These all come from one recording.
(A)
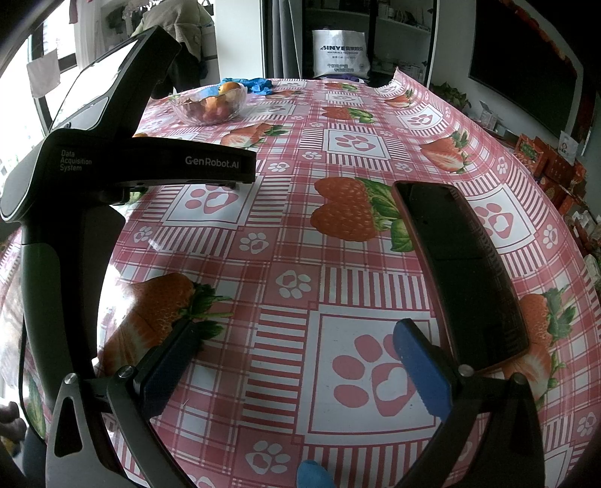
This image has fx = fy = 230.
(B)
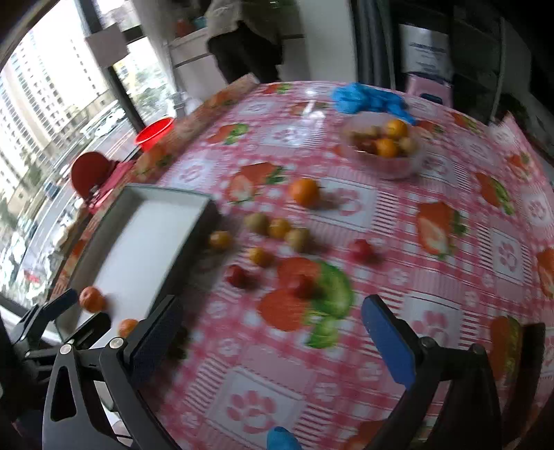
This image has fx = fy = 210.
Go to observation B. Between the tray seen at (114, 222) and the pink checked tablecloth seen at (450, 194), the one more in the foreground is the pink checked tablecloth.
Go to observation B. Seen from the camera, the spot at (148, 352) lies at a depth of 6.6 cm.
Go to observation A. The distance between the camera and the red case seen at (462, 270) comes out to 12.1 cm.
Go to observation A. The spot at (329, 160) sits 21.3 cm from the camera.
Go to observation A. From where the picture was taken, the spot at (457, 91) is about 115.7 cm away.
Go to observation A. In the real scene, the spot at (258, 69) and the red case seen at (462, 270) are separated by 136.8 cm, point to point.
